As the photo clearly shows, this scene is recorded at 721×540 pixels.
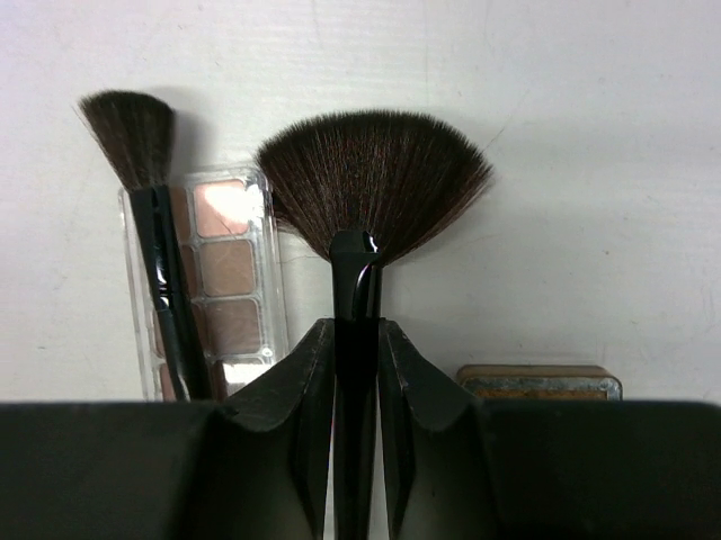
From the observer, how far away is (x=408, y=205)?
0.14 m

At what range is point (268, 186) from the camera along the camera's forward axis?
149 mm

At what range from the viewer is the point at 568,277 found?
5.82 inches

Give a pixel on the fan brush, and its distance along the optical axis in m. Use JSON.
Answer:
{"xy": [375, 180], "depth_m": 0.138}

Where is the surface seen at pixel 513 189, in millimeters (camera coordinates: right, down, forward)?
(52, -26, 147)

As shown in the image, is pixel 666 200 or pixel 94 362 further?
pixel 94 362

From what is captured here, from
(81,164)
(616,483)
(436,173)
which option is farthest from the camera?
(81,164)

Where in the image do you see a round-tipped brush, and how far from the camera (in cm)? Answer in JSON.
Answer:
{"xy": [134, 137], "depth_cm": 14.3}

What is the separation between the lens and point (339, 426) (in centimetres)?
13.9

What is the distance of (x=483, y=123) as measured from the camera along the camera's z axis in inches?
5.79

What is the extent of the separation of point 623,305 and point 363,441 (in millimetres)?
97

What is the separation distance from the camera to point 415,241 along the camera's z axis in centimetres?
14.1

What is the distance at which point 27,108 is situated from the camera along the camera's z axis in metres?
0.16

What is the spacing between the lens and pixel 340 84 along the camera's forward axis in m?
0.15

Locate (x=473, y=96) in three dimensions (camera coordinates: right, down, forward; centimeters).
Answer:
(3.9, -5.7, 14.7)

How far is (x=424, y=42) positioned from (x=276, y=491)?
14.2 cm

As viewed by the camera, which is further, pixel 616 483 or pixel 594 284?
pixel 594 284

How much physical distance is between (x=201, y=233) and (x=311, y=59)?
0.233ft

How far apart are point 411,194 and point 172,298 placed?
84mm
